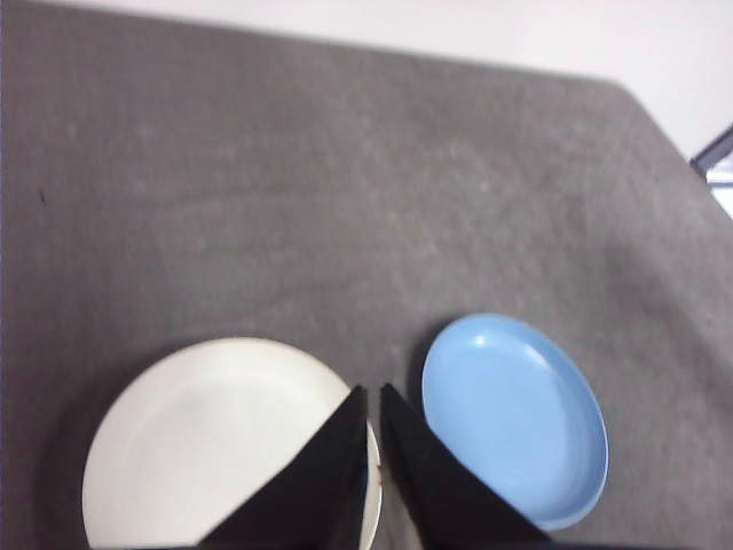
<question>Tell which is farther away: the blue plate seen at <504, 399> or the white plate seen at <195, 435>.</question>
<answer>blue plate</answer>
